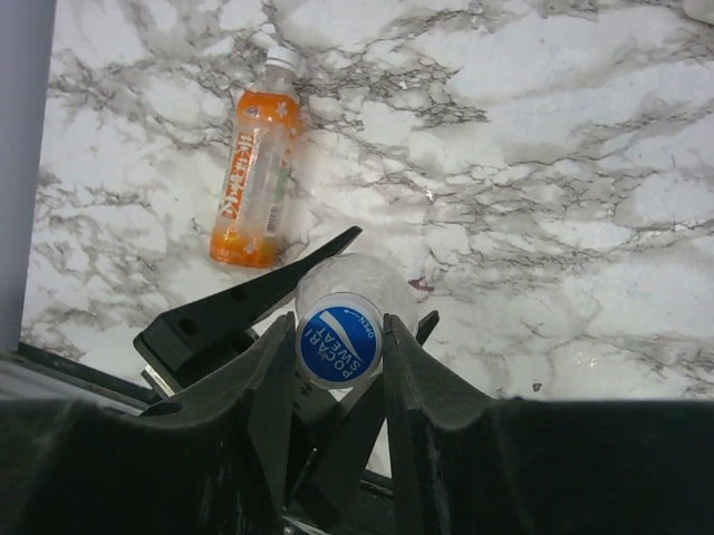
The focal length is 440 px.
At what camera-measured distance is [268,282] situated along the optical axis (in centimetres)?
20.9

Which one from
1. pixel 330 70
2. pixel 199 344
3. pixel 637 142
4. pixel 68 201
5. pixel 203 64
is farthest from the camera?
pixel 68 201

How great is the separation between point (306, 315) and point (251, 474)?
70 millimetres

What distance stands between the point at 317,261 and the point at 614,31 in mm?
355

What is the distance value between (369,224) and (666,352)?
297 millimetres

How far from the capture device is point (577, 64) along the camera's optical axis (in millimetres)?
389

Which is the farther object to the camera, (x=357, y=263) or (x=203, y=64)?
(x=203, y=64)

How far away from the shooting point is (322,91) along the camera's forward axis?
1.496 feet

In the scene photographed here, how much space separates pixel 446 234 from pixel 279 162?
0.18 meters

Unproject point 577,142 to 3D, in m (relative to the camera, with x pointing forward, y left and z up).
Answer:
(0.393, -0.196, 0.117)

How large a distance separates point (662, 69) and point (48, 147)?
2.279 ft

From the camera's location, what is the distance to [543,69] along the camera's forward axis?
39.6cm

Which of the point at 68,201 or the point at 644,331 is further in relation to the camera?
the point at 68,201

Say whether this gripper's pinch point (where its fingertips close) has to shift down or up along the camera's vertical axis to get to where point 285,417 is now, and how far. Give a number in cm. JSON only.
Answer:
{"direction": "down", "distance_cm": 1.8}

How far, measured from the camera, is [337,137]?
1.493 feet

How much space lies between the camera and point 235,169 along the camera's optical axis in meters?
0.42

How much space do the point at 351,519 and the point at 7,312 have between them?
21.39 inches

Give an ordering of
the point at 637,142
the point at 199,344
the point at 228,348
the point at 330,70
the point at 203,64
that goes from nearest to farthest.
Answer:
1. the point at 199,344
2. the point at 228,348
3. the point at 637,142
4. the point at 330,70
5. the point at 203,64

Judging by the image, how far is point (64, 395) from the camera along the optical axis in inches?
22.69

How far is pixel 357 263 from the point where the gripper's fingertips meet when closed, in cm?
6.2

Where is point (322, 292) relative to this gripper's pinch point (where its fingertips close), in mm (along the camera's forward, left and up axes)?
(40, 10, 10)

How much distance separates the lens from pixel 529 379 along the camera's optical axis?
418mm

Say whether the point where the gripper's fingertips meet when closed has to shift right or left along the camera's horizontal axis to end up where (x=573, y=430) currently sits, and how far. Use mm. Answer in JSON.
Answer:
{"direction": "right", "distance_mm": 22}

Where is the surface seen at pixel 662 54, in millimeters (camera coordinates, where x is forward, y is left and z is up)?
(370, -258, 186)

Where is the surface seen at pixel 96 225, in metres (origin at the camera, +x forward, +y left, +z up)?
(0.551, 0.336, 0.057)

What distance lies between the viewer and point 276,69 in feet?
1.37

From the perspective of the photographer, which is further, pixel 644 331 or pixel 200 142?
pixel 200 142
